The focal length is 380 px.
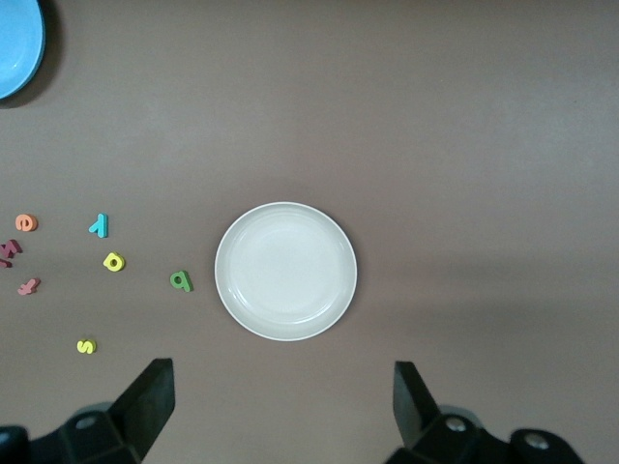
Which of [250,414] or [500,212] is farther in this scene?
[250,414]

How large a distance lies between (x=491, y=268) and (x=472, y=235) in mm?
56

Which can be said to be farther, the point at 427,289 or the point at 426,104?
the point at 427,289

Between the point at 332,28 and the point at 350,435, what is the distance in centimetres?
59.3

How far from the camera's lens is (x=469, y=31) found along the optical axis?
491 millimetres

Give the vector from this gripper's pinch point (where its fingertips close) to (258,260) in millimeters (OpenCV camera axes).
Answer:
(-66, -21, 376)

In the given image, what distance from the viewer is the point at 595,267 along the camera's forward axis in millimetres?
523

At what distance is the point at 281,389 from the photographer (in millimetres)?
571

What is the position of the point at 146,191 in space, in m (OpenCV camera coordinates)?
(-0.239, -0.060, 0.539)

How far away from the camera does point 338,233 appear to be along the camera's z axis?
515mm

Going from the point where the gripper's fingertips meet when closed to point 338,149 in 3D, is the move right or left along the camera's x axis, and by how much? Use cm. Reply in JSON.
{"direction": "right", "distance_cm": 4.7}

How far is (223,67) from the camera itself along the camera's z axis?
0.511m

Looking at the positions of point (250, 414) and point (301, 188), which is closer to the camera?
point (301, 188)

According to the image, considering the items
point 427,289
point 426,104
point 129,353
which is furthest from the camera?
point 129,353

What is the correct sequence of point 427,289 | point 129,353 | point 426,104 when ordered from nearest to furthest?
point 426,104 < point 427,289 < point 129,353

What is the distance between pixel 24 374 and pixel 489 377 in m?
0.721

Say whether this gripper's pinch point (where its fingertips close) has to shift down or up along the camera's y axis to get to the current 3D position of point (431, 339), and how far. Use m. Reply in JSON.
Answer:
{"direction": "down", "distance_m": 0.097}

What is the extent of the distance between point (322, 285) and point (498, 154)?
0.304m

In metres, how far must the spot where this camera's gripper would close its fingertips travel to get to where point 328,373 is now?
0.429

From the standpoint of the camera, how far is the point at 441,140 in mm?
511

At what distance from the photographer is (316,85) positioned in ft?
1.668

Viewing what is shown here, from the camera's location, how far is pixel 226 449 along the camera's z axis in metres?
0.590

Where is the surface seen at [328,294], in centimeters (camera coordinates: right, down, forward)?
(2.4, 8.7, 53.9)

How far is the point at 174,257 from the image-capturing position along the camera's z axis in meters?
0.551

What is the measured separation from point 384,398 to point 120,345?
0.413 metres

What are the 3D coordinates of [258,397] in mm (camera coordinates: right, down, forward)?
(-82, 253, 574)

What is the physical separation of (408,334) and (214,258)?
306mm
